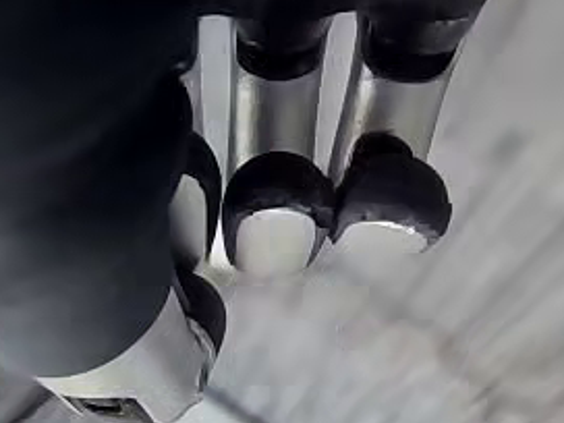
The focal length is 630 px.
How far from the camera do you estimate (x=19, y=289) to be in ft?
0.203

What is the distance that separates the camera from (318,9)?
91mm

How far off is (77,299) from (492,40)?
28.73 inches

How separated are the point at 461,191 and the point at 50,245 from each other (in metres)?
0.868

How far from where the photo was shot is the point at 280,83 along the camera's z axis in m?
0.127

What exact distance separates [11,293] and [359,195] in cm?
7.5

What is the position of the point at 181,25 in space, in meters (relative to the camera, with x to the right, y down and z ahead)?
(-0.010, -0.018, 0.065)

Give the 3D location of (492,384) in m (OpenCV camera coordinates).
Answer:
(0.361, 0.302, 1.118)

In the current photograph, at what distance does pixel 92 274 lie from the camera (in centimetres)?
6.6

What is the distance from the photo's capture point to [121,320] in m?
0.077

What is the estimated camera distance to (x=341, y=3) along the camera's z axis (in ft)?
0.298

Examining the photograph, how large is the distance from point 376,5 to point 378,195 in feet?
0.127

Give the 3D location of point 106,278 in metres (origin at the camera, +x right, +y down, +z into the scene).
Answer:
(-0.020, 0.007, 0.068)

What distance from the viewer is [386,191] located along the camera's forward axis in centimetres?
12.3

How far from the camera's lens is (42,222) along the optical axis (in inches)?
2.30

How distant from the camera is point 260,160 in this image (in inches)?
4.85
